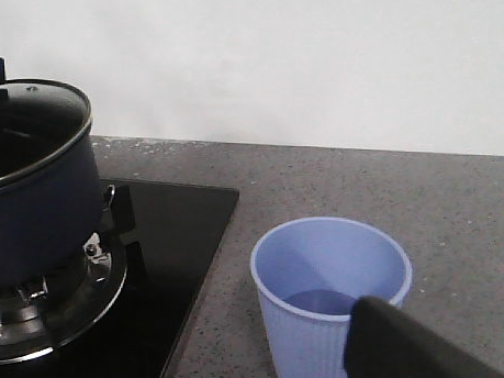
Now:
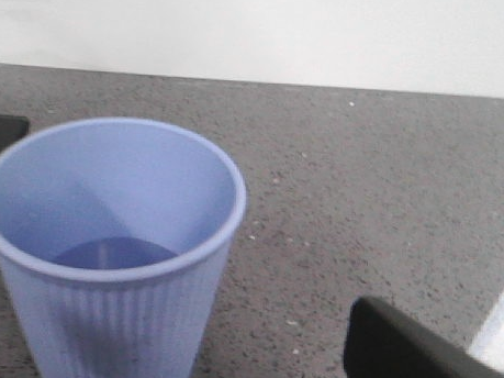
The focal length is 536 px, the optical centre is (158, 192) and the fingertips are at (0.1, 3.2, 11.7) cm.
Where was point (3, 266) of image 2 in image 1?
[264, 303]
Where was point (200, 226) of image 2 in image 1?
[380, 289]
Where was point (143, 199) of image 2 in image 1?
[341, 267]
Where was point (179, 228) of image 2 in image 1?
[365, 287]
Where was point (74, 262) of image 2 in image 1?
[296, 304]
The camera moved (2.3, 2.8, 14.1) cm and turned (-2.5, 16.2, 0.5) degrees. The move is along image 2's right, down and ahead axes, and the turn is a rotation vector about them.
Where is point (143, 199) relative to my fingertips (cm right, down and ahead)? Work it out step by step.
Match in image 1: (341, 267)
Lens distortion: small
With the camera's turn undone = (341, 267) rotated by (2.5, -16.2, -0.5) degrees = (183, 239)
Parallax in x = 183 − 143 = 40 px
Pixels from centre = 183 − 158 = 25 px
Depth = (focal length × move right − pixels from centre × move ahead) / parallax = (536 × 2.3 − 25 × 14.1) / 40 = (1232.8 − 352.5) / 40 = 880.3 / 40 = 22.0 cm
Right of the camera = (x − centre x) × depth / focal length = (143 − 158) × 22.0 / 536 = -0.6 cm
Down from the camera = (y − centre y) × depth / focal length = (199 − 192) × 22.0 / 536 = 0.3 cm
Offset = (right, down, depth) − fingertips = (-0.6, 0.3, 22.0) − (0.1, 3.2, 11.7) = (-0.7, -2.9, 10.3) cm
Would closing now pinch that exact spot? no
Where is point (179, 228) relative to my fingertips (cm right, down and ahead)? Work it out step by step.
Match in image 1: (365, 287)
Lens distortion: small
With the camera's turn undone = (365, 287) rotated by (2.5, -16.2, -0.5) degrees = (204, 257)
Parallax in y = 257 − 228 = 29 px
Pixels from centre = 257 − 192 = 65 px
Depth = (focal length × move down − pixels from centre × move ahead) / parallax = (536 × 2.8 − 65 × 14.1) / 29 = (1500.8 − 916.5) / 29 = 584.3 / 29 = 20.1 cm
Right of the camera = (x − centre x) × depth / focal length = (179 − 158) × 20.1 / 536 = 0.8 cm
Down from the camera = (y − centre y) × depth / focal length = (228 − 192) × 20.1 / 536 = 1.4 cm
Offset = (right, down, depth) − fingertips = (0.8, 1.4, 20.1) − (0.1, 3.2, 11.7) = (0.7, -1.8, 8.4) cm
Would closing now pinch that exact spot? no
